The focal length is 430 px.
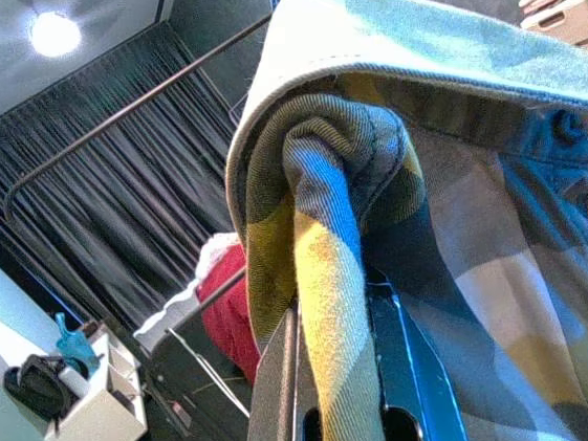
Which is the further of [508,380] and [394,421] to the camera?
[508,380]

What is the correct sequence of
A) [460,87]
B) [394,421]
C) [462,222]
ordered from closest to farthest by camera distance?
[394,421], [460,87], [462,222]

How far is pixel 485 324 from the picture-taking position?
0.361 feet

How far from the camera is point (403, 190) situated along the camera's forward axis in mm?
93

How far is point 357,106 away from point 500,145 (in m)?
0.066

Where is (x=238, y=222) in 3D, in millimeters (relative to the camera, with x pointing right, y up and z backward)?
(-13, -1, -99)

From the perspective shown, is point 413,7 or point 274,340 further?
point 413,7

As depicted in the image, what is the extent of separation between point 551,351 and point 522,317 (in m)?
0.010

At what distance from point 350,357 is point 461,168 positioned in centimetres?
8.1

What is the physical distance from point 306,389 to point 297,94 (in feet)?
0.170

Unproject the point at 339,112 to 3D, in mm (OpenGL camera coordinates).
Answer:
(8, 19, -77)

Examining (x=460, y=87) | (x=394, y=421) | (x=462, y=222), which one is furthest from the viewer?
(x=462, y=222)

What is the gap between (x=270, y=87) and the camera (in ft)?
0.261

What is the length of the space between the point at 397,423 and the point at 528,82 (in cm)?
7.4

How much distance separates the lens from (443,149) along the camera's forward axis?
121 mm

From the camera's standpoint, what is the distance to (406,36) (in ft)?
0.306

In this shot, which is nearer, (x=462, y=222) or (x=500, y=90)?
(x=500, y=90)

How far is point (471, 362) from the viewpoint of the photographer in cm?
10.0

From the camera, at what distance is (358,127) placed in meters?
0.077

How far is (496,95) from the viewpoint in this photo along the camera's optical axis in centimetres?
8.5

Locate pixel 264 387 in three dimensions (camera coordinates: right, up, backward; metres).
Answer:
(-0.005, -0.026, -0.067)

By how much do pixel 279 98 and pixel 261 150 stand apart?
0.010m

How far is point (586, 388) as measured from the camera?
0.103 meters
